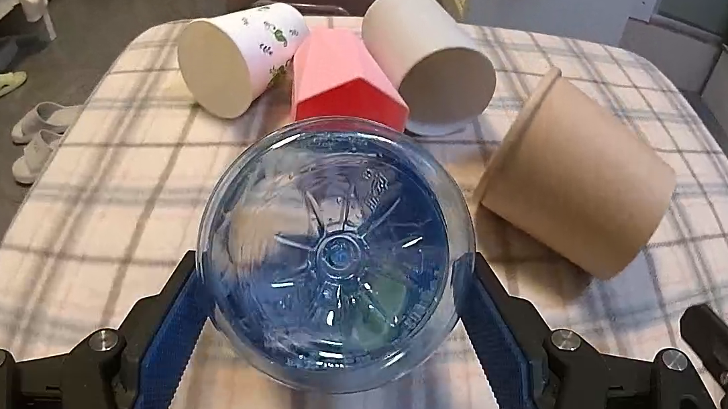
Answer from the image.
(1) If the picture were rotated 90 degrees to the right, would the brown paper cup at (569,174) sit below or above the white patterned cup at (231,56)?
Solution: Below
(2) Supposing the image were spun a quarter turn twice, would the white patterned cup at (231,56) lie to the right or left of the brown paper cup at (569,174)?
Solution: Right
(3) Would `dist(the brown paper cup at (569,174)) < dist(the white patterned cup at (231,56))` evaluate to true, with dist measured from the camera?
Solution: Yes
